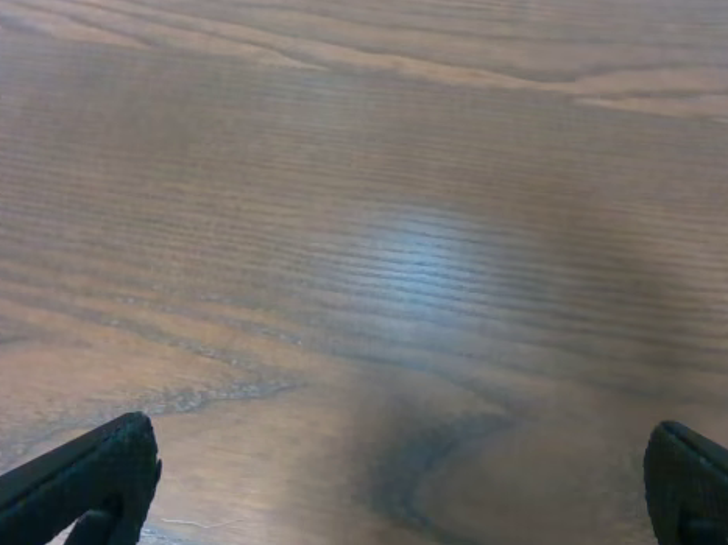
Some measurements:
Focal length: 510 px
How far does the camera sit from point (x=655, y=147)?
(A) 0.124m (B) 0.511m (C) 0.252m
C
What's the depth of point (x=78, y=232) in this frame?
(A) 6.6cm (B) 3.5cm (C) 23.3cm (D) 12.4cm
C
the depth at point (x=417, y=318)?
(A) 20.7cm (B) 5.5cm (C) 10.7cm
A
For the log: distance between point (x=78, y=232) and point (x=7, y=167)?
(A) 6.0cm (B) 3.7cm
A
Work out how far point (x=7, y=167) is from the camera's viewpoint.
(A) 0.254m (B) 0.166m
A
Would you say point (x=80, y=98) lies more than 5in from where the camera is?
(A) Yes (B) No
A
